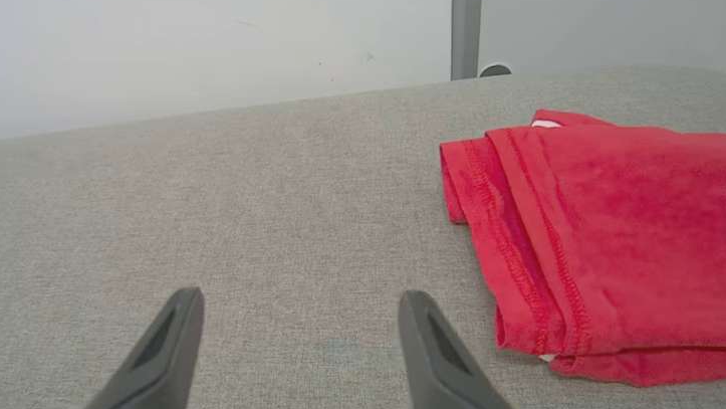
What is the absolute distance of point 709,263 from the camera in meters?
0.249

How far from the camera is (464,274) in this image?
10.96 inches

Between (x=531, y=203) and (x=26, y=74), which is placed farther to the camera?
(x=26, y=74)

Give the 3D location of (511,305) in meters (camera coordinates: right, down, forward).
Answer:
(0.065, 0.045, 0.227)

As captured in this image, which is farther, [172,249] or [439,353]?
[172,249]

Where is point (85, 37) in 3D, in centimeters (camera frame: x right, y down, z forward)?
(-37.2, -22.6, 62.4)

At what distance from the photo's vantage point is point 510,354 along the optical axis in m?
0.241

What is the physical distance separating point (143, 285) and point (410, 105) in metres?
0.272

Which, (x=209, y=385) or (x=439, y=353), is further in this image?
(x=209, y=385)

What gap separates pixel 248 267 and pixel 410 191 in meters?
0.118

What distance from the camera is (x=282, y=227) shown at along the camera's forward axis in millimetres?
313

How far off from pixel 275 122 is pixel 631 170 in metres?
0.275

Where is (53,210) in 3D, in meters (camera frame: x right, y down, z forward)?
(-0.237, 0.004, 0.351)

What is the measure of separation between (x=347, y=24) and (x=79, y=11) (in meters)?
0.352

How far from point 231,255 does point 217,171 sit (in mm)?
101

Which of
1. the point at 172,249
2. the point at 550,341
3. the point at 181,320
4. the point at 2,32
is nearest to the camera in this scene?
the point at 181,320

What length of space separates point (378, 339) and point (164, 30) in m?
0.553

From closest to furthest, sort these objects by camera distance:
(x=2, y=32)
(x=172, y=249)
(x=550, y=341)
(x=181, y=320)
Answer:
(x=181, y=320) < (x=550, y=341) < (x=172, y=249) < (x=2, y=32)

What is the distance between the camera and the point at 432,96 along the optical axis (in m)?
0.454

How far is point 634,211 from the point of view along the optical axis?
0.270 m

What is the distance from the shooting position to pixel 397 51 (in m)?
0.671

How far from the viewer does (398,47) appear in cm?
66.8

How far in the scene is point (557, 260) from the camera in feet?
0.810
